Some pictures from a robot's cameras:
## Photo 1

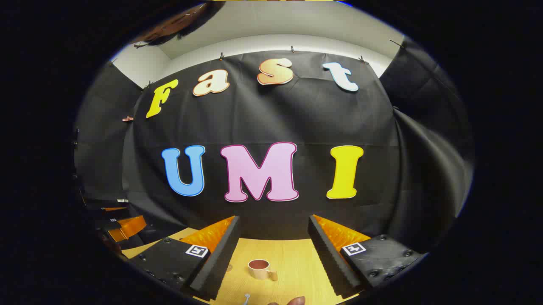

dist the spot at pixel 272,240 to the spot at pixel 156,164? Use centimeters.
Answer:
91.1 centimeters
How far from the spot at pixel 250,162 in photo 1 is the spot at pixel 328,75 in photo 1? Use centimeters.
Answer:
70.5 centimeters
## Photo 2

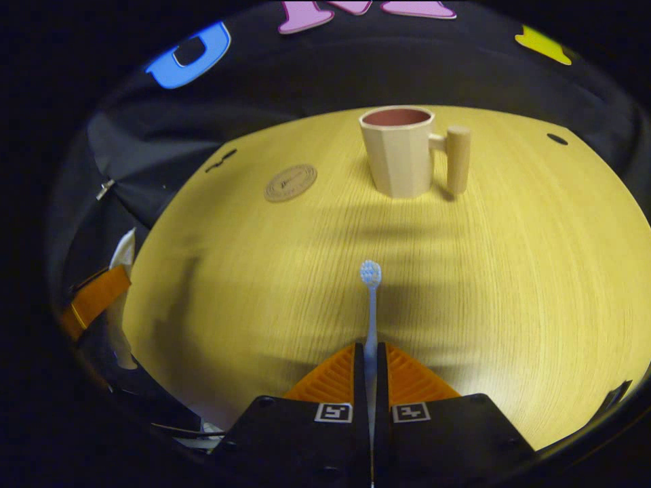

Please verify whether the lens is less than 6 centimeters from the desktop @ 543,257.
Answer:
Nope
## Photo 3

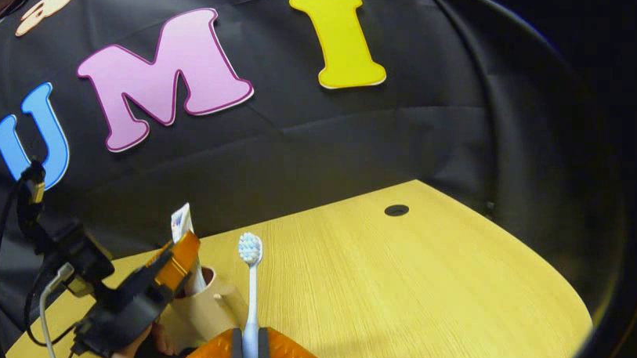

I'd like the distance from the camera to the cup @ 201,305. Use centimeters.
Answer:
22.9 centimeters
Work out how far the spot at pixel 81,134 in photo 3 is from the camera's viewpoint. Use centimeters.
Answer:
39.6 centimeters
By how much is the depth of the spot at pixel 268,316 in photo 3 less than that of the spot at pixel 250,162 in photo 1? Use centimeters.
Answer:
34.1 centimeters
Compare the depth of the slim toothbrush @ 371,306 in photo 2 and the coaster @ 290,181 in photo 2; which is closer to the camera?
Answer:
The slim toothbrush
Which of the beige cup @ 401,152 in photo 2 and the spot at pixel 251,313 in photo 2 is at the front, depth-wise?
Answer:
The beige cup @ 401,152 in photo 2
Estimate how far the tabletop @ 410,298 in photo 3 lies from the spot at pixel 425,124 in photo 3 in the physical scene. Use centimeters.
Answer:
44.7 centimeters
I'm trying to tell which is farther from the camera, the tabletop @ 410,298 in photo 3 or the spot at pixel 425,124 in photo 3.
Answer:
The spot at pixel 425,124 in photo 3
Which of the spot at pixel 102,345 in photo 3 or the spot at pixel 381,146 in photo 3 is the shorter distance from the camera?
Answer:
The spot at pixel 102,345 in photo 3
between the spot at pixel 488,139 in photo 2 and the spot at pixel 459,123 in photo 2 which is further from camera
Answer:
The spot at pixel 459,123 in photo 2
